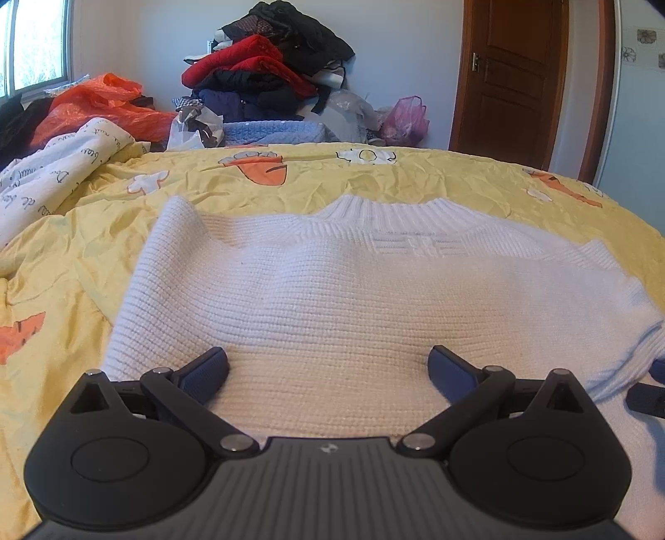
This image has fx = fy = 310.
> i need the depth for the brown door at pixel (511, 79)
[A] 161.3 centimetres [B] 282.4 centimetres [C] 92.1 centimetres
A
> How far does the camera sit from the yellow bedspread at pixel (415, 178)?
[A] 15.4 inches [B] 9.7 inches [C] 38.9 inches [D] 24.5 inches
A
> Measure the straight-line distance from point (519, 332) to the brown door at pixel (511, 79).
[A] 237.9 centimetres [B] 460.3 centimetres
A
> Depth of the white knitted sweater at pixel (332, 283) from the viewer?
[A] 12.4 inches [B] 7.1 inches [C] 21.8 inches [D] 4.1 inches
B
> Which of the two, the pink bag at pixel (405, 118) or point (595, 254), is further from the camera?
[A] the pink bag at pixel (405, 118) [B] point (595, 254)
A
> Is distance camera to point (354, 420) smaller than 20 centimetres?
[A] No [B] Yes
B
